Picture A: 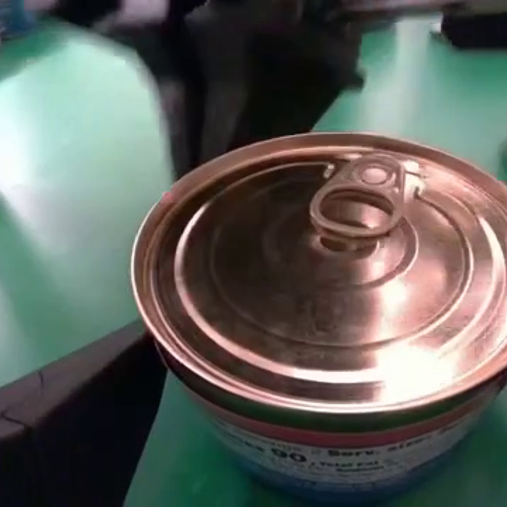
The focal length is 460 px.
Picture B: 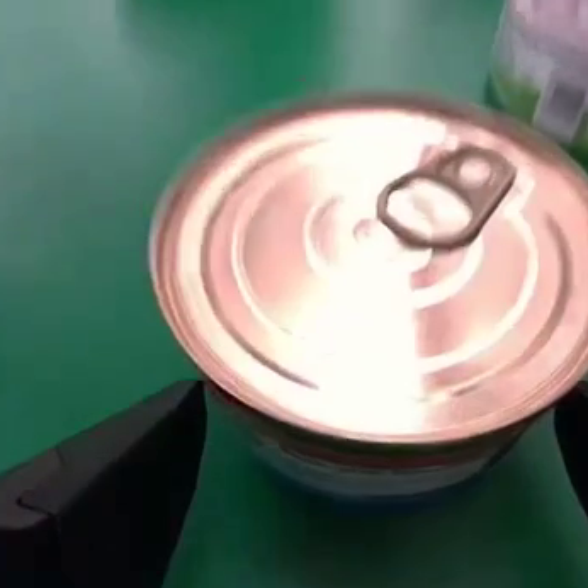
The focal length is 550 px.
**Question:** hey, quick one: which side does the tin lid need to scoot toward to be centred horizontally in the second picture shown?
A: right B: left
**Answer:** B

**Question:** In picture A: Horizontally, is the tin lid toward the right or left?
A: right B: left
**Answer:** A

